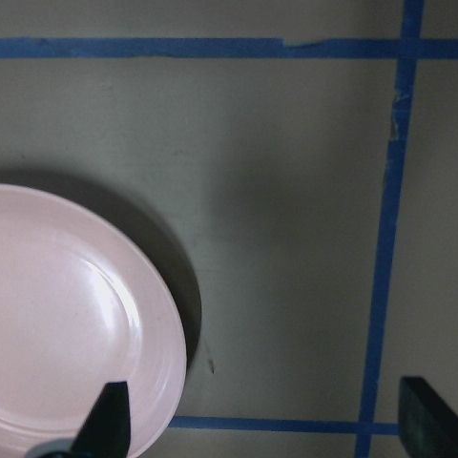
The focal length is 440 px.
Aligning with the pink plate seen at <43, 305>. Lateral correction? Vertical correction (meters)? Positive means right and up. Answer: (-0.121, 0.002)
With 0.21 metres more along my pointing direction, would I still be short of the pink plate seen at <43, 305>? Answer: nope
